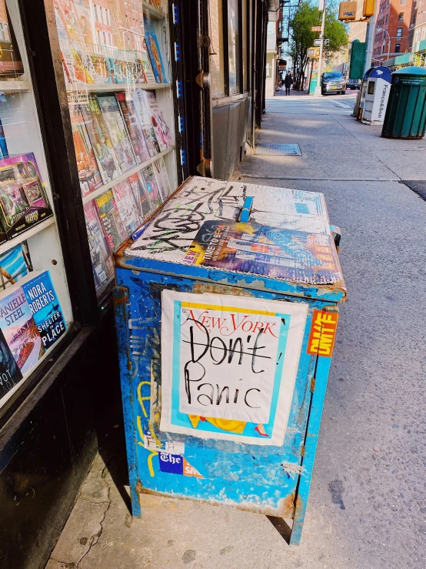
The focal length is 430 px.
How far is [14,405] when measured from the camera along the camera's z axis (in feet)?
4.74

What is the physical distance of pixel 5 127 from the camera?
1476 mm

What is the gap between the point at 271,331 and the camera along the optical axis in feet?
4.36

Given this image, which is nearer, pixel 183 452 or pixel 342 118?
pixel 183 452

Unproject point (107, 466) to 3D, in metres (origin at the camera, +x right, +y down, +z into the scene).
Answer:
(-0.50, 0.86, 2.01)

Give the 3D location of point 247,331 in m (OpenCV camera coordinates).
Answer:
(0.11, 0.15, 1.34)

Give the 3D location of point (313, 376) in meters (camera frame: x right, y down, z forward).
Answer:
(0.32, 0.30, 1.38)

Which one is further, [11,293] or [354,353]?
[354,353]

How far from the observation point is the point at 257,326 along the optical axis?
1.33 meters

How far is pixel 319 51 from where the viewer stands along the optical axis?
41406 mm

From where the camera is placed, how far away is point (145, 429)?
5.17 feet

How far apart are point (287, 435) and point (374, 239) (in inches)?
139

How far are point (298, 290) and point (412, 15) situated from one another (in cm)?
8862

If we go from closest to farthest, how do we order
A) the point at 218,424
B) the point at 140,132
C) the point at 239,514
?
the point at 218,424, the point at 239,514, the point at 140,132

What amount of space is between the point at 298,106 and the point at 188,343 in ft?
76.3

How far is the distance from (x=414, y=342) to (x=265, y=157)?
635 centimetres

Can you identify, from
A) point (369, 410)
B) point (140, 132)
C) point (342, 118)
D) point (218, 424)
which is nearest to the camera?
point (218, 424)

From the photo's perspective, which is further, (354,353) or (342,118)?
(342,118)

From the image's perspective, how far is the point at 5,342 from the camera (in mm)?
1489

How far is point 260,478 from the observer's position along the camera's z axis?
158 centimetres

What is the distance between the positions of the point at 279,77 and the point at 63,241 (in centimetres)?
6964

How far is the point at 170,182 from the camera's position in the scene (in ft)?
11.4

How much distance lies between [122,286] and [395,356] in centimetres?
209
